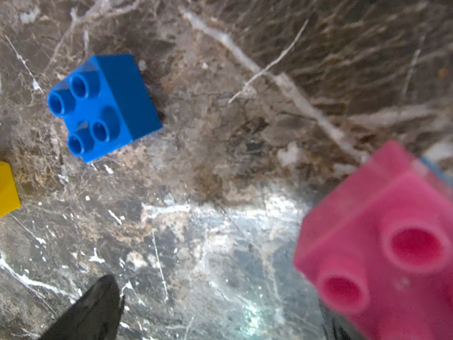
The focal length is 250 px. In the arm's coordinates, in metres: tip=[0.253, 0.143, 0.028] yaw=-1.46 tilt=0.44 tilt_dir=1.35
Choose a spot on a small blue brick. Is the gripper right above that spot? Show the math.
Small blue brick: at (102, 102)
Where the gripper would land: (239, 251)
Error right in the image ≈ -0.048 m
Error up in the image ≈ 0.063 m
Image right, in the arm's axes = (cos(yaw), sin(yaw)) = (cos(-1.46), sin(-1.46)) = (0.111, -0.994)
Image up, in the arm's axes = (-sin(yaw), cos(yaw)) = (0.994, 0.111)
Move = error right * image right + error up * image up = -0.048 * (0.111, -0.994) + 0.063 * (0.994, 0.111) = (0.057, 0.055) m
New position = tip + move = (0.253, 0.143) + (0.057, 0.055) = (0.310, 0.198) m
Length of the move = sqrt(0.057^2 + 0.055^2) = 0.079 m
Lined up (within 0.02 m)? 0.079 >= 0.02, so no
